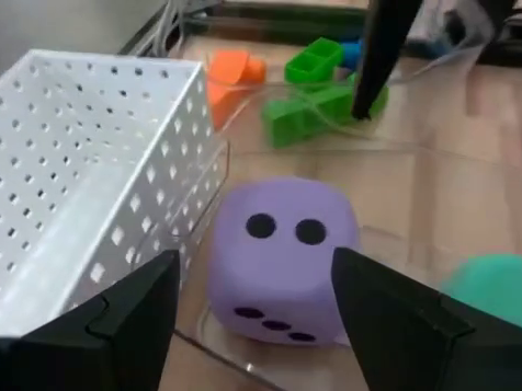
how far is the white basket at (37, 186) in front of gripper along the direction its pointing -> about 0.183 m
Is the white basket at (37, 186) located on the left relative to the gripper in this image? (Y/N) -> Y
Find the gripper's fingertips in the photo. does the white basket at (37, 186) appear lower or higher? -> higher
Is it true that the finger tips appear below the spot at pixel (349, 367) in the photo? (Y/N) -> N
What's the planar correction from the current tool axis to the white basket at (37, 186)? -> left 0.167 m, then down 0.034 m
